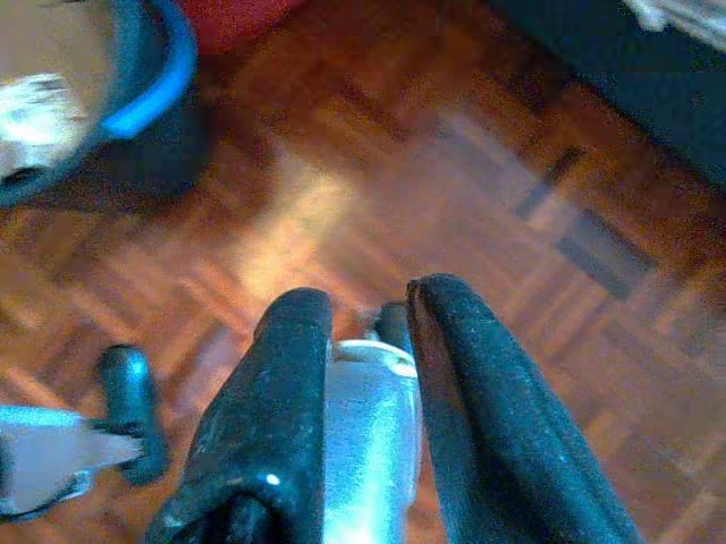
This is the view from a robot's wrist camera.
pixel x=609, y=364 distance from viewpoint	0.622 m
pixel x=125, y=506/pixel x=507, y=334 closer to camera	pixel x=507, y=334
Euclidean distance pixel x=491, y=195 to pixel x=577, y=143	0.140 m
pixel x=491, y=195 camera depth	0.626 m
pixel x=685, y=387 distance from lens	0.616 m
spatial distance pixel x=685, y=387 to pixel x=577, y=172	0.328 m
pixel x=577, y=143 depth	0.623 m
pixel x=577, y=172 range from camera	0.625 m
